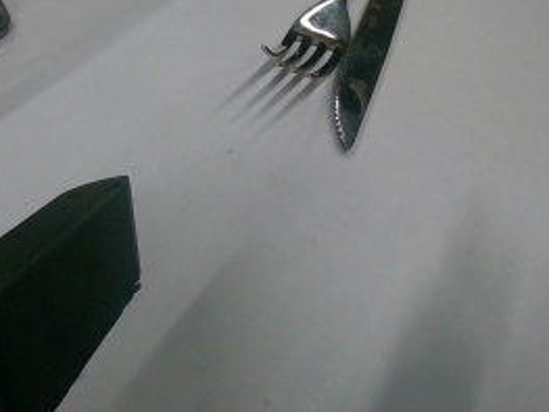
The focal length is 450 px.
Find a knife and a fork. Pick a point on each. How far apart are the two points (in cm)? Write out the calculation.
Knife: at (368, 49), depth ≈ 18.1 cm
Fork: at (322, 26), depth ≈ 18.6 cm
Difference across the image ≈ 2.1 cm
Depth difference = 18.6 - 18.1 = 0.5 cm
Straight-line distance = √(difference across the image² + depth difference²) = √(2.1² + 0.5²) = 2.2 cm
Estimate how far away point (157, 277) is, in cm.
11.9
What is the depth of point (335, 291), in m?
0.123
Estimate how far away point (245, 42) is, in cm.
17.8
